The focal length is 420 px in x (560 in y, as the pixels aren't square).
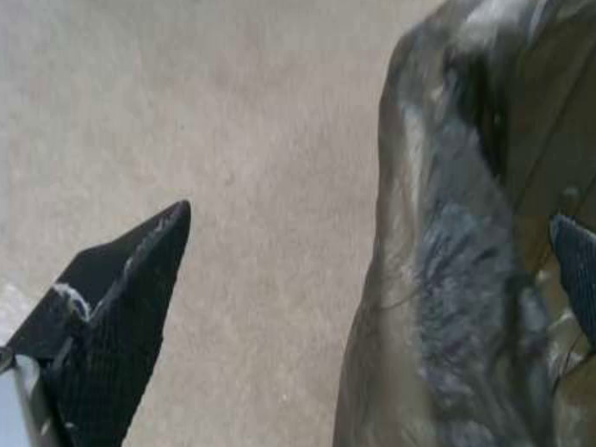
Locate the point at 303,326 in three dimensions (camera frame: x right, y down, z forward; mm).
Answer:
(6, 67, 366)

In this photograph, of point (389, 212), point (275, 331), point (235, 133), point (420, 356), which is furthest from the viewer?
point (235, 133)

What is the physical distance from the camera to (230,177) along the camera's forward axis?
41.8 cm

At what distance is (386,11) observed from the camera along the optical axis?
1.677 feet

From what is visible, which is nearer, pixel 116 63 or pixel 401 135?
pixel 401 135

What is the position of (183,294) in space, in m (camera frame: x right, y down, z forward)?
(-0.098, 0.046, 0.373)

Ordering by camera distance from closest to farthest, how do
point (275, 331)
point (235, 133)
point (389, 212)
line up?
point (389, 212), point (275, 331), point (235, 133)

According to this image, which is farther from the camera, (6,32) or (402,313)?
(6,32)

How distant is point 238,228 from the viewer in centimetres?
39.8

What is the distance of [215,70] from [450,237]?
0.403 m

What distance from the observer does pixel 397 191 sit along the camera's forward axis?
0.117m

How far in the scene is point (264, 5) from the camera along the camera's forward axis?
50.4 centimetres

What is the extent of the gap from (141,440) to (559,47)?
329 millimetres

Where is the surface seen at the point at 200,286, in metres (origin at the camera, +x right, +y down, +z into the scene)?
(-0.084, 0.041, 0.377)

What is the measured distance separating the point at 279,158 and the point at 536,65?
28.3 centimetres

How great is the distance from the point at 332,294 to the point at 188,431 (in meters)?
0.145

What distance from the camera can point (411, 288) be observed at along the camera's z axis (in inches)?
4.10

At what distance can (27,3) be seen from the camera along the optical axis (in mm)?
488

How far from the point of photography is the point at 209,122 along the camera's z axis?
0.440 m

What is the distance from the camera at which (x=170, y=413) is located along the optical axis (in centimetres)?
33.6

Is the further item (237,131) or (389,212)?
(237,131)

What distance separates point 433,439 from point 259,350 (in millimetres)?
276

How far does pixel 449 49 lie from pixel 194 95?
36.2 cm
